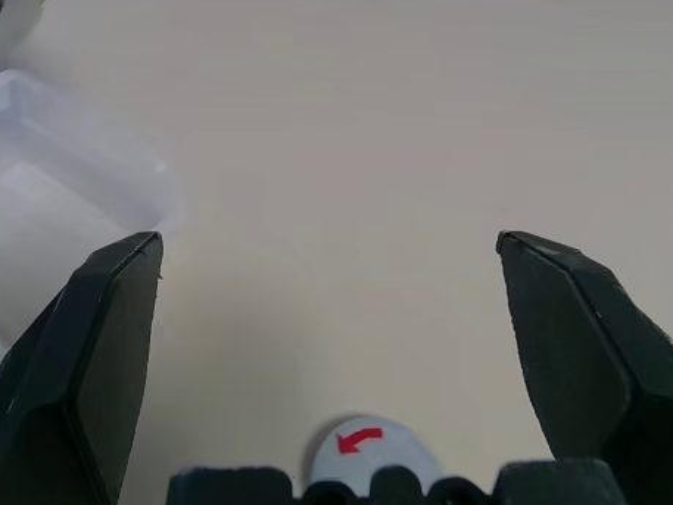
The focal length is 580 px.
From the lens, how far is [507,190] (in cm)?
33.3

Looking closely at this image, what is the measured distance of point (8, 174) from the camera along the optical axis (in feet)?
0.87

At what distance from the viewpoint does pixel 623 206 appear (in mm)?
344

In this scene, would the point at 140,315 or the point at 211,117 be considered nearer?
the point at 140,315

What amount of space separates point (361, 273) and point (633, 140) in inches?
9.38

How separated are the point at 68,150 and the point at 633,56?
0.44 metres

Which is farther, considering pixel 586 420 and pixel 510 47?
pixel 510 47

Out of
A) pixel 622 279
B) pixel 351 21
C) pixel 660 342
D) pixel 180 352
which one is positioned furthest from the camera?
pixel 351 21

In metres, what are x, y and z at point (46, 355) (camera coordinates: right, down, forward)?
(-0.042, 0.015, 0.081)

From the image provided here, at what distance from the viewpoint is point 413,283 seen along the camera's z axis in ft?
0.90

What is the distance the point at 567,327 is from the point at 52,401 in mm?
79

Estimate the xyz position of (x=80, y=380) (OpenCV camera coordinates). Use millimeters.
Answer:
(-35, 18, 78)

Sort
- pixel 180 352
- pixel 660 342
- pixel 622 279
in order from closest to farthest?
pixel 660 342, pixel 180 352, pixel 622 279

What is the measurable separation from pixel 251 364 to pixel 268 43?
9.80 inches

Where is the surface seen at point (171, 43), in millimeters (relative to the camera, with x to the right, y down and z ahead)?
(-109, -138, 368)

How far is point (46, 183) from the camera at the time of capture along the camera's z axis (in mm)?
267

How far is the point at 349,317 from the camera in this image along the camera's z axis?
253mm

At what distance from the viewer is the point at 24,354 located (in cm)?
8.1

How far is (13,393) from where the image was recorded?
0.245 feet

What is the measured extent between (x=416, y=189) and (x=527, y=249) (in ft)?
0.68

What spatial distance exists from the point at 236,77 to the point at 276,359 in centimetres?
20.0

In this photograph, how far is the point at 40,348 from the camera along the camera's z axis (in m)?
0.08
